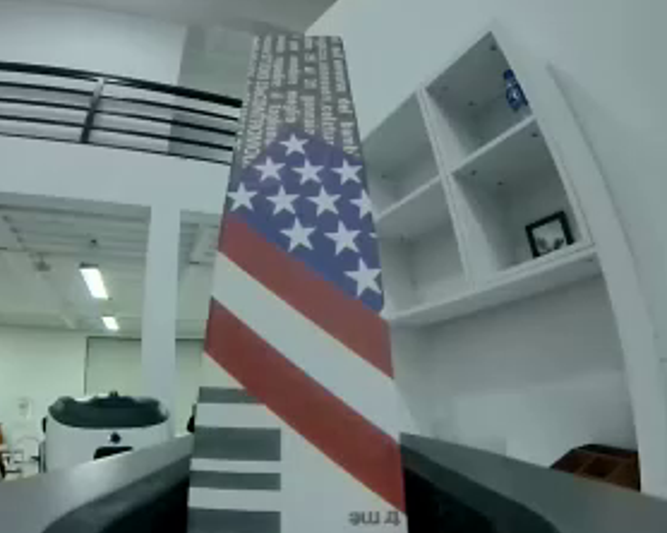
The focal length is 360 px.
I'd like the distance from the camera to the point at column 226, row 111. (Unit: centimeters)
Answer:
334.7cm.
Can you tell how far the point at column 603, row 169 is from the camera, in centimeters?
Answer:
85.5cm.
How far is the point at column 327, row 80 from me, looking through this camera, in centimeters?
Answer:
12.9cm.
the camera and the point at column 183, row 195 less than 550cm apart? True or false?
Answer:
True.
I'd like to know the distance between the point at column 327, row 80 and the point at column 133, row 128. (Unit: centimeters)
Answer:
339.3cm.
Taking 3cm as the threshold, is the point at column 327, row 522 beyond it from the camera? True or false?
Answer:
True.
